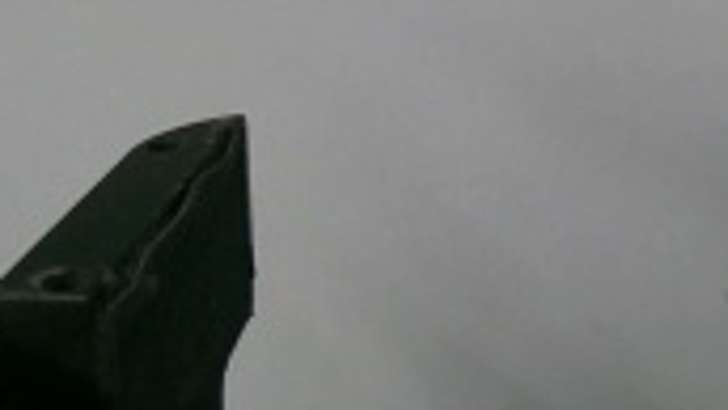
What's the depth to point (425, 2) (cm)? A rough figure will do.
20 cm
How far does the camera sit from point (556, 255) (cm)? A rough figure will do.
16 cm
Would you say point (404, 44) or point (518, 243) is farther from the camera?
point (404, 44)
Estimate the camera's range to point (112, 344). (Unit: cm) A rough figure will do.
7 cm
How do point (463, 306) and point (196, 365) compare, which is closer to the camera?
point (196, 365)
If I drew a straight line from point (425, 2) to point (196, 365), how long would it be (cm)? A rough figure will do.
13 cm
